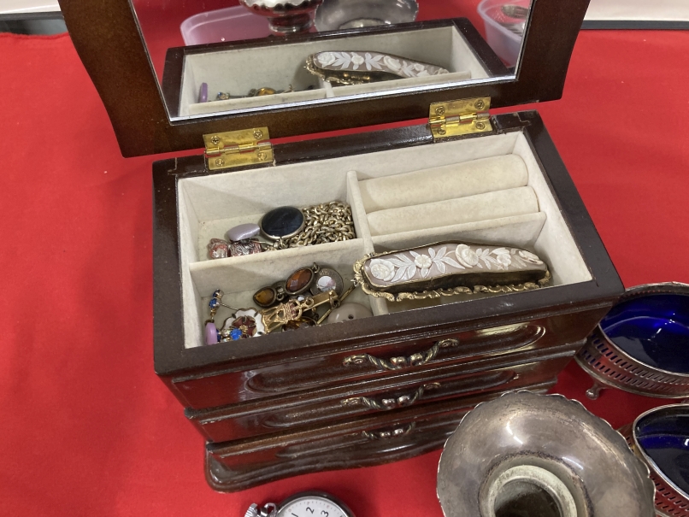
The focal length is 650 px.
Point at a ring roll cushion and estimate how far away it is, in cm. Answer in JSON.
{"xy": [455, 212], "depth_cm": 34.8}
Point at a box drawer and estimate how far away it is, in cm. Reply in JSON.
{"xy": [379, 358], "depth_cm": 29.2}
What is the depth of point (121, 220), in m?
0.468
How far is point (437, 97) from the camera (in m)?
0.335
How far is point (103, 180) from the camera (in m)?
0.485
